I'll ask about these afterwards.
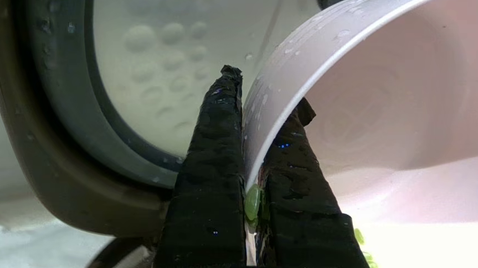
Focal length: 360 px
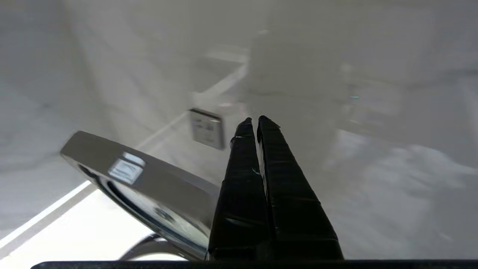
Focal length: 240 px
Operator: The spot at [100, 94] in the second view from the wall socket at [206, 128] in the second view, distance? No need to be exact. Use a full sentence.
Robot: The 3D distance between the spot at [100, 94] in the second view and the wall socket at [206, 128] in the second view comes to 42 centimetres.
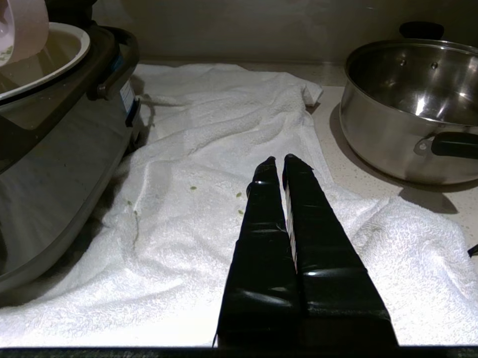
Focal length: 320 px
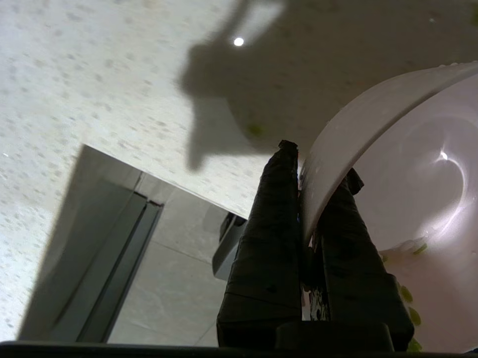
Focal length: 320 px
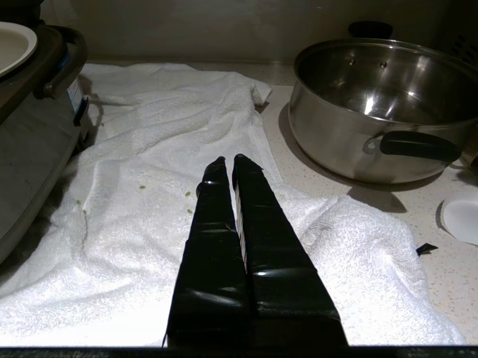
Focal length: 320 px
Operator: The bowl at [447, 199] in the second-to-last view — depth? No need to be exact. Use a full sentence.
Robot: The range from the camera to the bowl at [447, 199] in the second-to-last view is 16 centimetres.
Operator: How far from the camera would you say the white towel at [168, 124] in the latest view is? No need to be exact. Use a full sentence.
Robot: The white towel at [168, 124] in the latest view has a depth from the camera of 49 centimetres.
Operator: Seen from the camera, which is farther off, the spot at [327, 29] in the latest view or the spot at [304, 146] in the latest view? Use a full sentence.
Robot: As for the spot at [327, 29] in the latest view and the spot at [304, 146] in the latest view, the farther away is the spot at [327, 29] in the latest view.
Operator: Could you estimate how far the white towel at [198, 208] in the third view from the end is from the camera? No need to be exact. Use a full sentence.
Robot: Looking through the camera, the white towel at [198, 208] in the third view from the end is about 39 centimetres away.
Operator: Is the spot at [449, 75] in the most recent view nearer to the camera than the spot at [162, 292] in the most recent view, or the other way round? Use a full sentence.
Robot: Depth-wise, of the spot at [162, 292] in the most recent view and the spot at [449, 75] in the most recent view, the nearer is the spot at [162, 292] in the most recent view.
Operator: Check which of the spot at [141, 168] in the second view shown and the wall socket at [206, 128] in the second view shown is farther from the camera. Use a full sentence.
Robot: Of the spot at [141, 168] in the second view shown and the wall socket at [206, 128] in the second view shown, the more remote from the camera is the wall socket at [206, 128] in the second view shown.
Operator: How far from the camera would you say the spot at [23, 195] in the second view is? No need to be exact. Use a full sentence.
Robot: Relative to the camera, the spot at [23, 195] in the second view sits at a depth of 63 centimetres.
